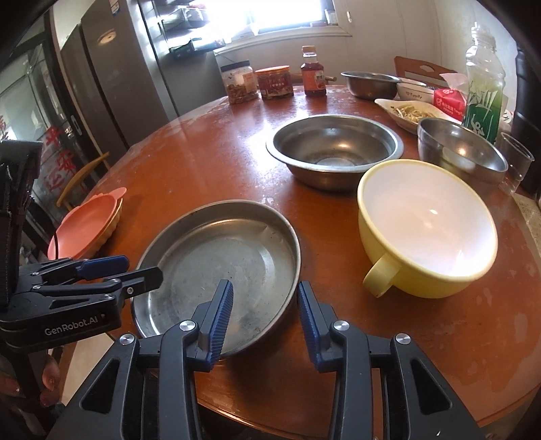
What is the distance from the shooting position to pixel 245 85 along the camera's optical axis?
0.515 m

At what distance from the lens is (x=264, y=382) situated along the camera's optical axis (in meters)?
0.102

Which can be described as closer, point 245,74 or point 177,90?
point 245,74

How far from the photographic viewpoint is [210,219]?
0.618 feet

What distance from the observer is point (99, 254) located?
215mm

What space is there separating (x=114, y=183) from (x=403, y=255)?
0.515m

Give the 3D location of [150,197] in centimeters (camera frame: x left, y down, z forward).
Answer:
(17.4, -5.1, 27.3)

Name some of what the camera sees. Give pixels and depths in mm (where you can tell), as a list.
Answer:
- flat steel plate (220,264): 163 mm
- green bottle (484,85)
- yellow handled bowl (426,230): 139 mm
- food dish (409,113): 286 mm
- large steel bowl (335,152): 241 mm

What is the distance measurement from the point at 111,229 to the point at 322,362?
26.6cm

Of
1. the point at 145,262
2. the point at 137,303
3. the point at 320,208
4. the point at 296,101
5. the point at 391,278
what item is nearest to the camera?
the point at 391,278

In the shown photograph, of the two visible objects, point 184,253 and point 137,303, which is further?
point 184,253

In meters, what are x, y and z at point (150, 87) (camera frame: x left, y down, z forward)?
(0.569, -0.701, 0.716)

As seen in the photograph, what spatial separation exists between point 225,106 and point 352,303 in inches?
25.70

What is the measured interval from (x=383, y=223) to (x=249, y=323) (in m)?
0.121

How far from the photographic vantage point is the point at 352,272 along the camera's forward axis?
0.140m

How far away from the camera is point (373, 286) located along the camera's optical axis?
97mm

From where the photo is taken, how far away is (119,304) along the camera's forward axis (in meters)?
0.096

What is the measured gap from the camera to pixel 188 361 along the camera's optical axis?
0.200ft
